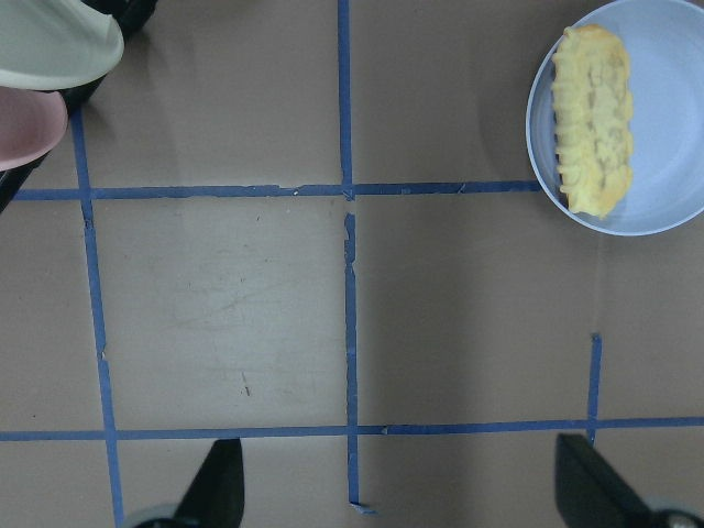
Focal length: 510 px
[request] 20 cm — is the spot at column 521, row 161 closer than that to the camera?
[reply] no
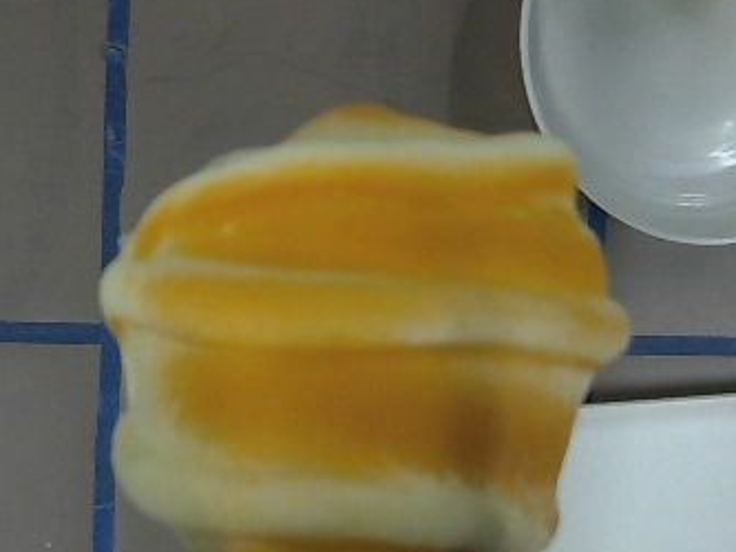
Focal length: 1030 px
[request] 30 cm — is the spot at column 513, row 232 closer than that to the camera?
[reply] yes
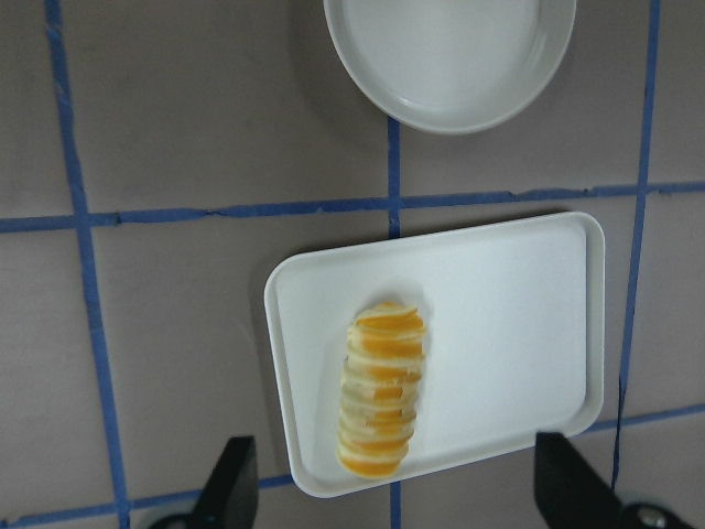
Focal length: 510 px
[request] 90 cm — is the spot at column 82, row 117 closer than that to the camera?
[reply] yes
